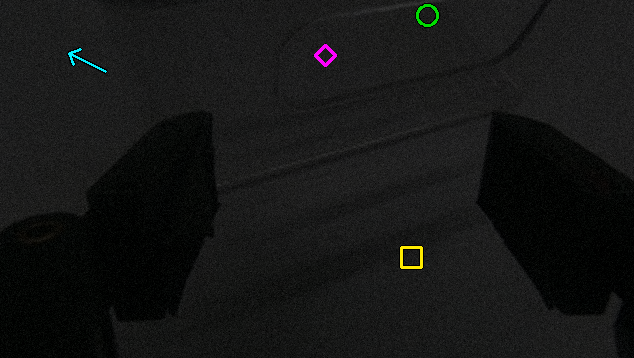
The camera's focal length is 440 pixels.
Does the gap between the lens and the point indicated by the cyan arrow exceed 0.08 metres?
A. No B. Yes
B
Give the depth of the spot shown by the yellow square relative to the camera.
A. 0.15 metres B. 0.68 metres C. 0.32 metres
A
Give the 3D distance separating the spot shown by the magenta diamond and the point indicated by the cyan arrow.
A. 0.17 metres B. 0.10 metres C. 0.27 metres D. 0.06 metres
B
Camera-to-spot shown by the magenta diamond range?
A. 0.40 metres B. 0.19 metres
B
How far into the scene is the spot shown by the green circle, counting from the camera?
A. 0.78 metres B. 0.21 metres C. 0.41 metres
B
